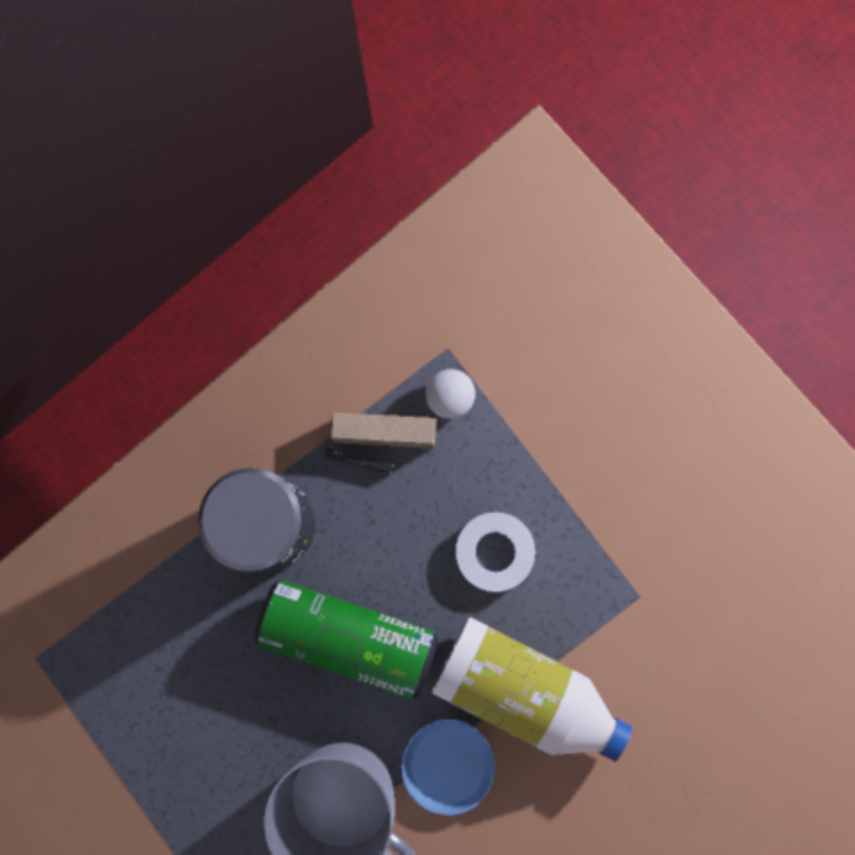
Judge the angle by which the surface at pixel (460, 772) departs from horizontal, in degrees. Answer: 0°.
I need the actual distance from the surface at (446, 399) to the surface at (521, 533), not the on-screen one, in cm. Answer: 12 cm.
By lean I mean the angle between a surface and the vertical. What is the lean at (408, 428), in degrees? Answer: 90°.
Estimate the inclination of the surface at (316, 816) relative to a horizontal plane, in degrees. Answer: 0°.
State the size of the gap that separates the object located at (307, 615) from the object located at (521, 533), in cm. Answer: 5 cm.
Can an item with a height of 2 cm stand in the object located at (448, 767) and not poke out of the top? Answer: No.
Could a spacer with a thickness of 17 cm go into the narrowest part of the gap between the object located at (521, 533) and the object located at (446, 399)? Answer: No.
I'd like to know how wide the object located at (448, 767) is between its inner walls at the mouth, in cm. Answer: 7 cm.
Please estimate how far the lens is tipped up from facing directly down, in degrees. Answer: 7°.
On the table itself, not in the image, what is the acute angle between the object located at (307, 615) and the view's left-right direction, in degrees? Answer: 19°.
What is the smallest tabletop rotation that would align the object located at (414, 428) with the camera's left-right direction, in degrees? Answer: 3°.
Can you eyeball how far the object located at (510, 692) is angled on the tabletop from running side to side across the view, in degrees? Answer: 27°.
